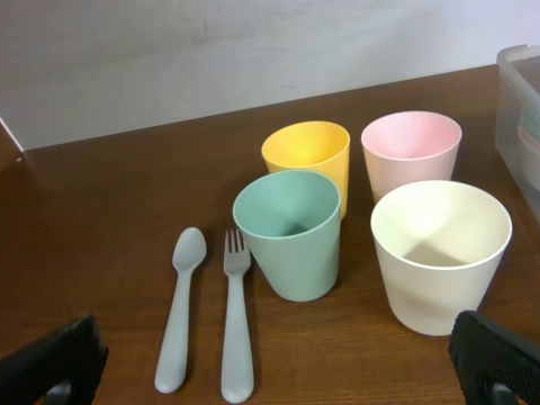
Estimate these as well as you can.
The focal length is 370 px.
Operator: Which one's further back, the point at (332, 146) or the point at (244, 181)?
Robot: point at (244, 181)
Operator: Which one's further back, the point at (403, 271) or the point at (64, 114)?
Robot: point at (64, 114)
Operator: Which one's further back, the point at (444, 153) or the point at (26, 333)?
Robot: point at (26, 333)
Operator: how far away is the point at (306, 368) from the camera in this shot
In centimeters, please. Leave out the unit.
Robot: 25.0
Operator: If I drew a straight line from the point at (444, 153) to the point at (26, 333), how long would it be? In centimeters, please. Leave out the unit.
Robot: 38.9
